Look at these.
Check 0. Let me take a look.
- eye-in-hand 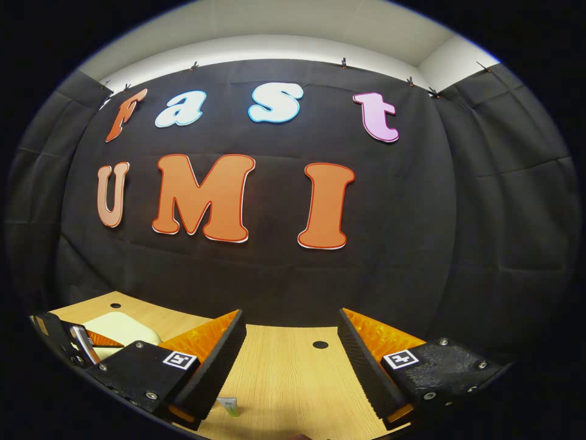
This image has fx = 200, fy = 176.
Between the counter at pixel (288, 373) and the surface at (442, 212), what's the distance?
31.5 in
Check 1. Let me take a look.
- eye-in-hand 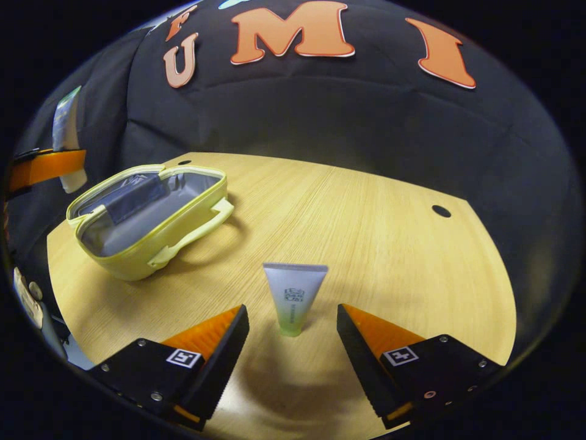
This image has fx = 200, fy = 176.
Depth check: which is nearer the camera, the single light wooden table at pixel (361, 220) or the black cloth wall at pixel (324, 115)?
the single light wooden table
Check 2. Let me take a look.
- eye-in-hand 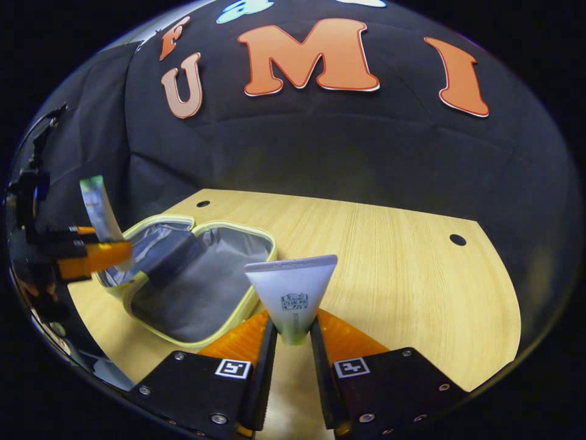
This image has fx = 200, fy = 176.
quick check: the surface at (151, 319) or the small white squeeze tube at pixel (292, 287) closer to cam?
the small white squeeze tube at pixel (292, 287)
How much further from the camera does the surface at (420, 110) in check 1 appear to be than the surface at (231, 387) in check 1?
9.3 in
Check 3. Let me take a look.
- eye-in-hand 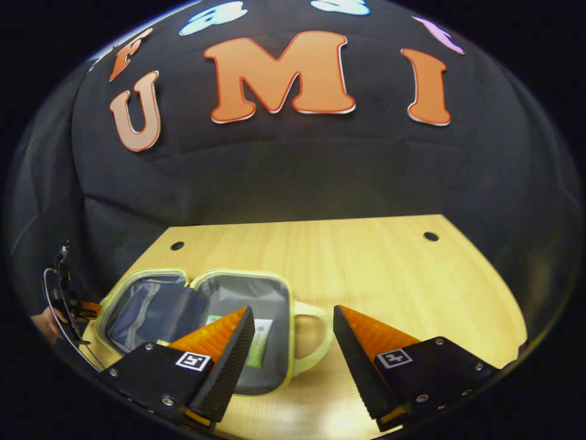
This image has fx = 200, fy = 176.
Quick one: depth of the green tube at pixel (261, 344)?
10.2 in
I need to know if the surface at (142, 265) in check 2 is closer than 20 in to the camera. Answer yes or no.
yes
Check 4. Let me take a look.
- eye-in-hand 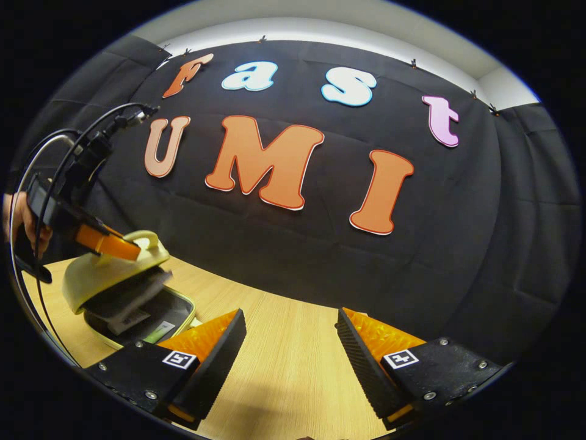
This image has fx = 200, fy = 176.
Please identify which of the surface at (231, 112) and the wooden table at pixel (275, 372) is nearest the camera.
the wooden table at pixel (275, 372)
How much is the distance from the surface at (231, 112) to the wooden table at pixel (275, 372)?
33.5 in
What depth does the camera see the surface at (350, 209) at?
22.8 in
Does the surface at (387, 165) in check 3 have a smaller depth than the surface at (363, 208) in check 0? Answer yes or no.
yes
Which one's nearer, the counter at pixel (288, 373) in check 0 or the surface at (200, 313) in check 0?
the counter at pixel (288, 373) in check 0
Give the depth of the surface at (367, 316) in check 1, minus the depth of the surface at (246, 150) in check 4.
-18.2 in
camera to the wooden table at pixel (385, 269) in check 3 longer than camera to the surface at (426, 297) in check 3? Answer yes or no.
yes
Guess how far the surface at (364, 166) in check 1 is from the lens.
21.3 in
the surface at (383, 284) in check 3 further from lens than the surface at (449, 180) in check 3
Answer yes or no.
no
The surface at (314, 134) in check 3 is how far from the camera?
17.9 in
